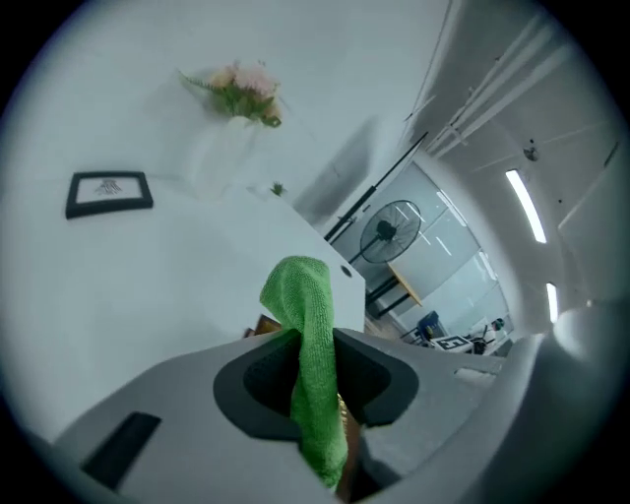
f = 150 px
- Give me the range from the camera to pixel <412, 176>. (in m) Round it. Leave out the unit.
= 2.3
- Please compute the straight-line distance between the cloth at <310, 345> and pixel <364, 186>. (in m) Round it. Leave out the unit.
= 2.4
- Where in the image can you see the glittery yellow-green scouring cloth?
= not in this picture
